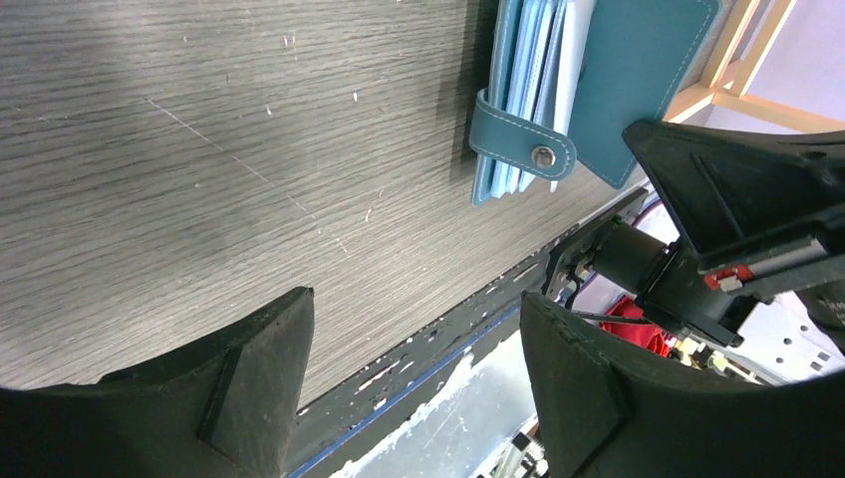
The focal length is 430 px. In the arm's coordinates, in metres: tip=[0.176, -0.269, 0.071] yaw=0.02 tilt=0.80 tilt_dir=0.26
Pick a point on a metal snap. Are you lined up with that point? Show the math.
Metal snap: at (544, 158)
Spot straight below the gripper: (320, 221)
Offset right in the image: about 0.074 m
Offset up in the image: about 0.023 m
Image right, in the arm's axes = (cos(yaw), sin(yaw)) = (cos(0.02), sin(0.02)) = (1.000, 0.020)
Image up, in the arm's axes = (-sin(yaw), cos(yaw)) = (-0.020, 1.000)
Move = offset right * image right + offset up * image up = 0.074 * (1.000, 0.020) + 0.023 * (-0.020, 1.000) = (0.074, 0.024) m
Goal = tip + move = (0.176, -0.269) + (0.074, 0.024) = (0.250, -0.245) m
Length of the move = sqrt(0.074^2 + 0.024^2) = 0.078 m
Lined up (within 0.02 m)? 0.078 >= 0.02, so no
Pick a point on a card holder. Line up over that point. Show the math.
Card holder: at (638, 47)
Spot straight below the gripper: (320, 221)
Offset right in the image: about 0.162 m
Offset up in the image: about 0.048 m
Image right, in the arm's axes = (cos(yaw), sin(yaw)) = (cos(0.02), sin(0.02)) = (1.000, 0.020)
Image up, in the arm's axes = (-sin(yaw), cos(yaw)) = (-0.020, 1.000)
Move = offset right * image right + offset up * image up = 0.162 * (1.000, 0.020) + 0.048 * (-0.020, 1.000) = (0.161, 0.051) m
Goal = tip + move = (0.176, -0.269) + (0.161, 0.051) = (0.337, -0.218) m
Length of the move = sqrt(0.161^2 + 0.051^2) = 0.169 m
Lined up already (within 0.02 m)? 0.169 >= 0.02, so no
